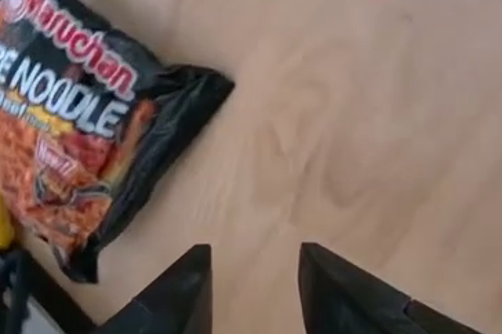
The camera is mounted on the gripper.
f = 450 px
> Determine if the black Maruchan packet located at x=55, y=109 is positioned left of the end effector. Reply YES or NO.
YES.
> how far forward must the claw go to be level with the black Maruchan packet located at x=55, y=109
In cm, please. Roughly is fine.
11 centimeters.
